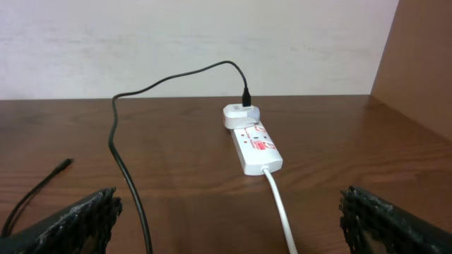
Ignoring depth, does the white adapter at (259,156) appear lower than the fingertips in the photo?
No.
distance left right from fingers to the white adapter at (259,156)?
2.1 inches to the right.
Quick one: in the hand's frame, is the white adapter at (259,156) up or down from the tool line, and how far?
4.6 inches down.
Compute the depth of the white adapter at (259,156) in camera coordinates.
Approx. 13.9 inches.
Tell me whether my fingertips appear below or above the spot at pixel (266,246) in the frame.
Above.
